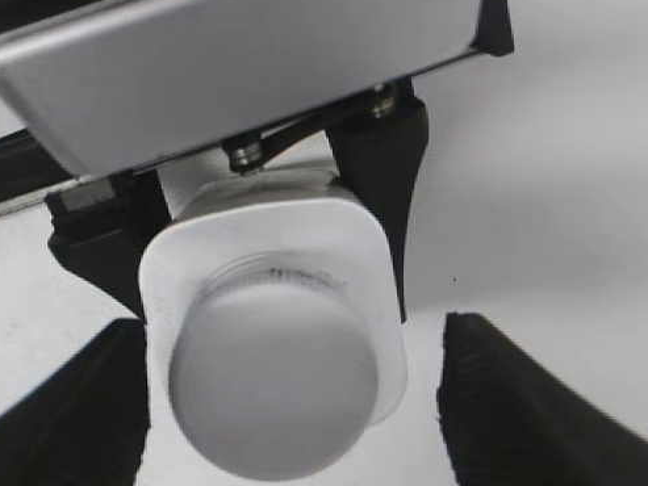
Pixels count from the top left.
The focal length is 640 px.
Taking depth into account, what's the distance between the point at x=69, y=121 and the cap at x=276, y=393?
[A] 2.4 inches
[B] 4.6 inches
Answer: [A] 2.4 inches
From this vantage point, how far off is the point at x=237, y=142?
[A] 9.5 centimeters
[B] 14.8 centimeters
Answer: [B] 14.8 centimeters
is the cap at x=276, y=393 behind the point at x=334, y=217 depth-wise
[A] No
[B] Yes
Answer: [A] No
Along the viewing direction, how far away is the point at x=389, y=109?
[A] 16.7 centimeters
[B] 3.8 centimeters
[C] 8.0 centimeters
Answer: [A] 16.7 centimeters
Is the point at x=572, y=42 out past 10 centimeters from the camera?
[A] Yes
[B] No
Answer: [A] Yes
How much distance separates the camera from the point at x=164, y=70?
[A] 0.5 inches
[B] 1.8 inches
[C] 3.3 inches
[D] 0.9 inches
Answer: [C] 3.3 inches
